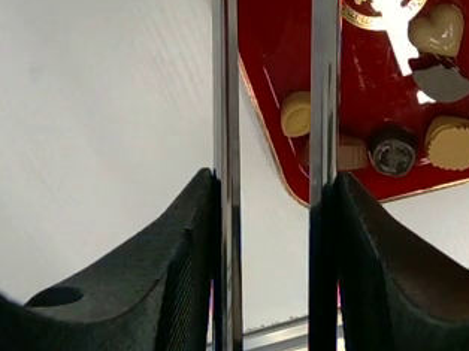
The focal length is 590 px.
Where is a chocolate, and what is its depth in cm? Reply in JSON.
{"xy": [392, 145], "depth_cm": 32.7}
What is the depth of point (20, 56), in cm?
34.0
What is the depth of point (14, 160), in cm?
36.8
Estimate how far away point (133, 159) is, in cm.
36.0
